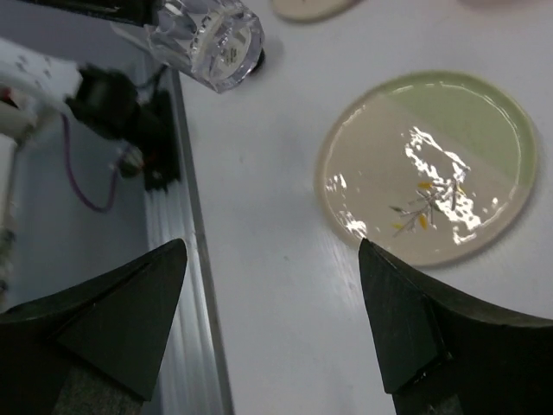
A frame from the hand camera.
Question: The surface at (175,220) vs the surface at (101,139): is the first one nearer the camera?
Answer: yes

Question: is the surface at (409,248) further away than 160 millimeters from cam
Answer: yes

Question: What's the distance to the surface at (470,88) from the camera position? A rough figure will do.
Answer: 340 millimeters

Question: Is the distance from the camera to the surface at (199,337) smaller than the distance from the camera to the surface at (416,379)?
Answer: no

